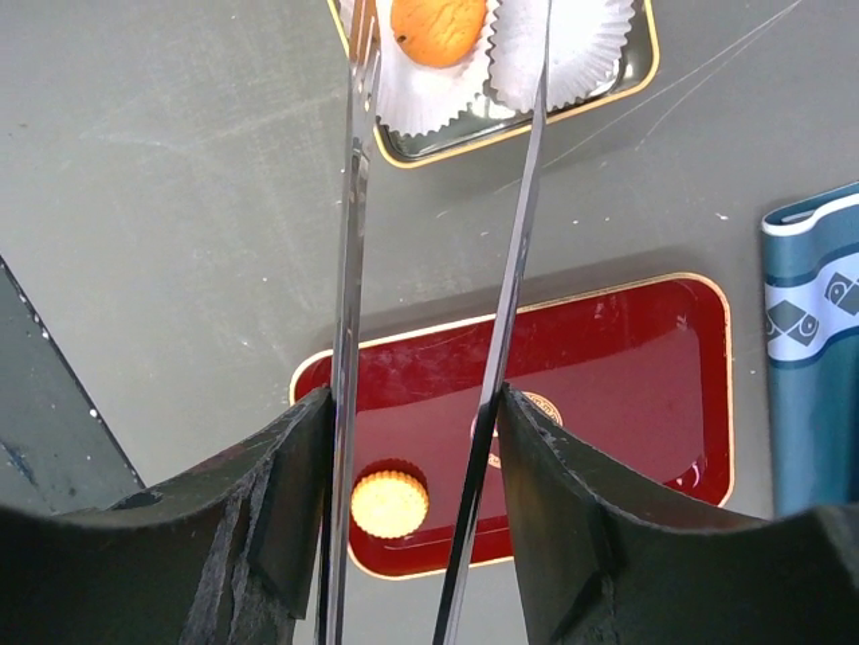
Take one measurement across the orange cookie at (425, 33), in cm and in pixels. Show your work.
True span ≈ 3.6 cm
Endpoints: (393, 33), (479, 33)
Apparent span = 479 - 393 = 86 px
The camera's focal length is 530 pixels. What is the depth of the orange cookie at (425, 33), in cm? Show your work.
Distance from the camera = focal length · true span / apparent span = 530 · 3.6 / 86 = 22.2 cm
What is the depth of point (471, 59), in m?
0.221
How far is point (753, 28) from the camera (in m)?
0.241
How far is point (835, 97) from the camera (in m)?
0.252
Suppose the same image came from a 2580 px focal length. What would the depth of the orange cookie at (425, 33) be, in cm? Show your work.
Distance from the camera = focal length · true span / apparent span = 2580 · 3.6 / 86 = 108.0 cm
